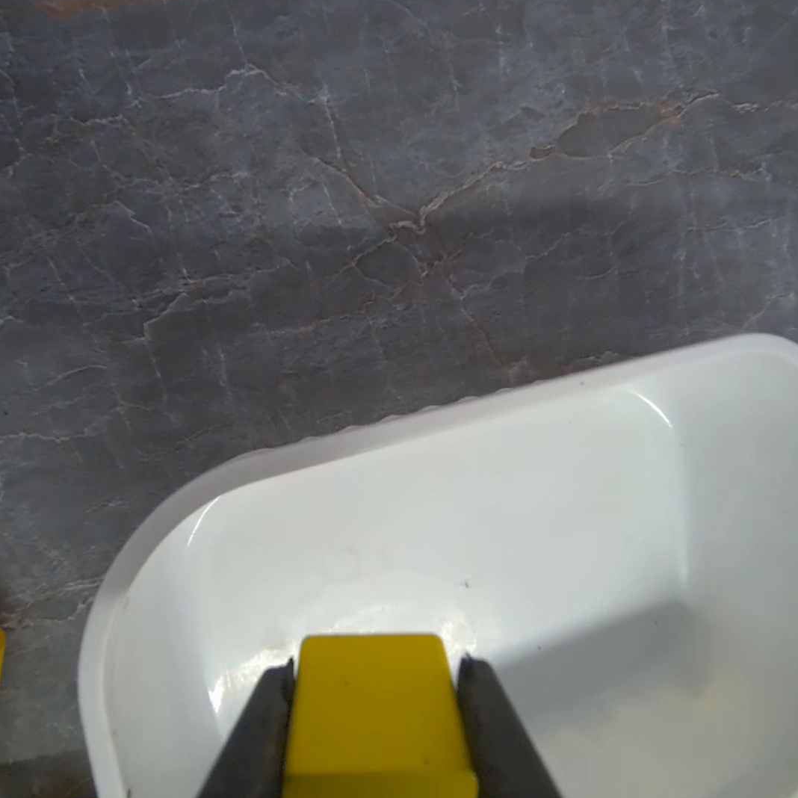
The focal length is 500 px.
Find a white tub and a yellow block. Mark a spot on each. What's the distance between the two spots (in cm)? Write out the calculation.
White tub: at (766, 403), depth: about 18.0 cm
Yellow block: at (377, 755), depth: about 7.1 cm
Difference in the image plane: about 14.9 cm
Depth difference = 18.0 - 7.1 = 10.9 cm
Distance = sqrt(difference in the image plane^2 + depth difference^2) = sqrt(14.9^2 + 10.9^2) = 18.5 cm
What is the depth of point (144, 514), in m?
0.177
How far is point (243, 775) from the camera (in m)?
0.067
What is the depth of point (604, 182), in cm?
21.2
